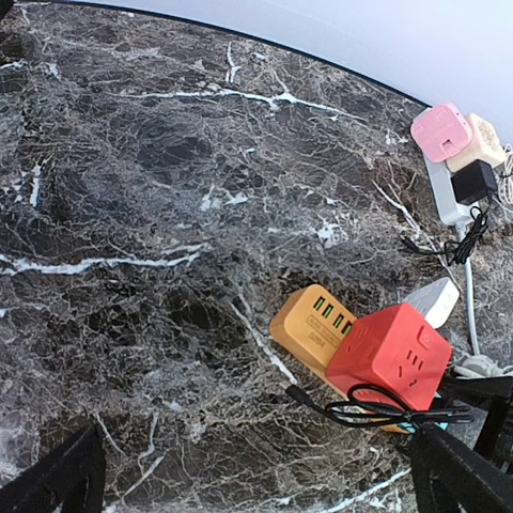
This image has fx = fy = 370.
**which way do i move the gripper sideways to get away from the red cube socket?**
left

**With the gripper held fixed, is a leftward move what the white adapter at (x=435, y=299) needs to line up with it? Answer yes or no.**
yes

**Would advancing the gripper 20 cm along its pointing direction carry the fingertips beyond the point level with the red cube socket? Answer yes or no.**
yes

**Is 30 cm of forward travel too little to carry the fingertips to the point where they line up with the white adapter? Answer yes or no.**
no

